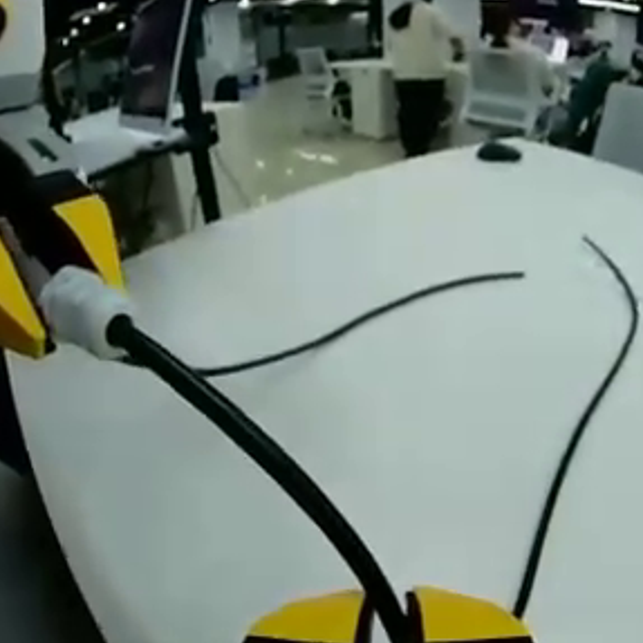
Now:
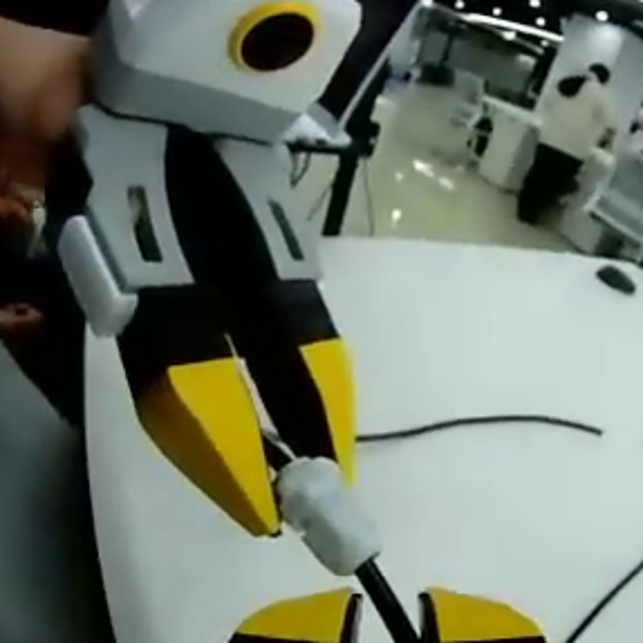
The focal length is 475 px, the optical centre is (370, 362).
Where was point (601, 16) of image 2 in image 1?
out of view
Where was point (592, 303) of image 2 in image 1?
[479, 179]
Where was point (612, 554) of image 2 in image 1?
[577, 371]
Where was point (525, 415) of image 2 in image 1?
[438, 285]
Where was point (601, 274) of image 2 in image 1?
[483, 154]
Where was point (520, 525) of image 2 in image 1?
[464, 378]
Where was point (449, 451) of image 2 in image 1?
[367, 343]
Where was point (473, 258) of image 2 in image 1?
[348, 188]
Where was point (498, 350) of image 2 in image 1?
[392, 247]
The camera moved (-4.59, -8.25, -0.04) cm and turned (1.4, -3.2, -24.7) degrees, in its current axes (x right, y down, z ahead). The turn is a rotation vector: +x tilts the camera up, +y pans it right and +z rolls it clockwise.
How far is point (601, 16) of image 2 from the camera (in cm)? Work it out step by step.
In image 1: out of view, so can't triangulate
Depth by eye ≈ 407.1 cm
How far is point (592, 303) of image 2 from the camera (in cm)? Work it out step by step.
In image 1: (479, 179)
Lens distortion: too large to triangulate
Depth by eye ≈ 79.3 cm
